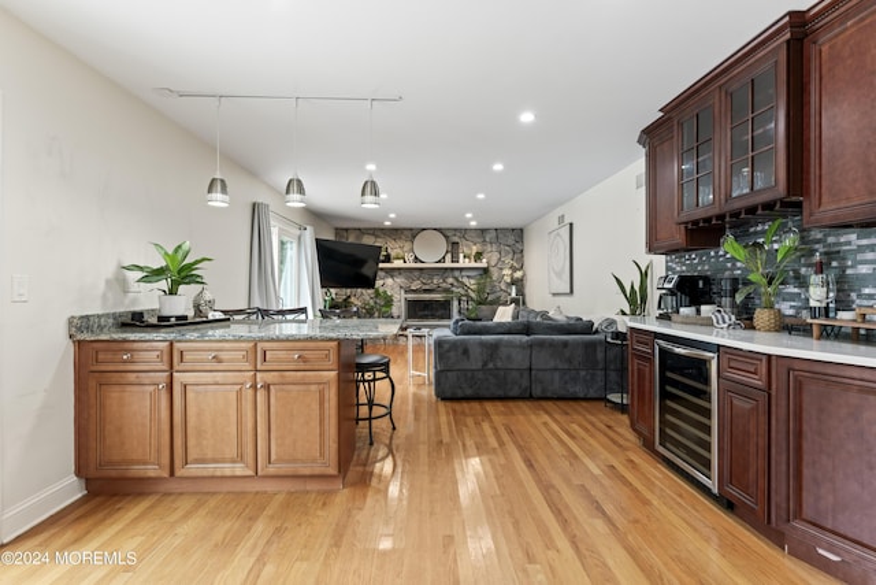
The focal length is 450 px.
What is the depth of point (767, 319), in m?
2.566
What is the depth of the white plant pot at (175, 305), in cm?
290.2
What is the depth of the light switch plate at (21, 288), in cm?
216.2
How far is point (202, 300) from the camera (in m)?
3.385
